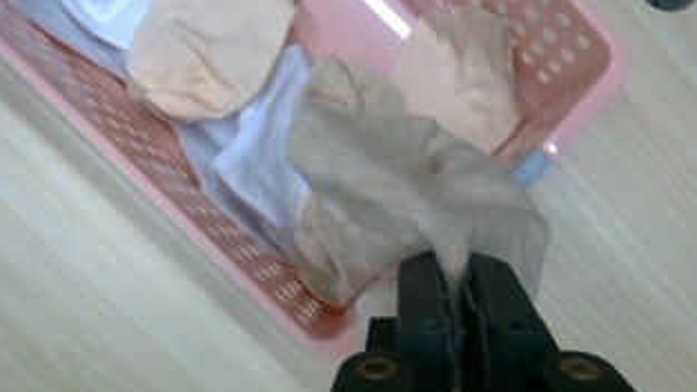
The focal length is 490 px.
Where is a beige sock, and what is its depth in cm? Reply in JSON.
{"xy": [208, 41], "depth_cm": 26.7}
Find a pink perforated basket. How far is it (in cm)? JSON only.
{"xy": [352, 27], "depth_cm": 29.8}
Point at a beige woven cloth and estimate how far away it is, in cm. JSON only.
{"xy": [415, 194], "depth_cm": 12.7}
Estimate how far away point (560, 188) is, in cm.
31.8
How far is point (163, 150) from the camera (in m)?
0.277
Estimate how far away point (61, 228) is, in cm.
28.7
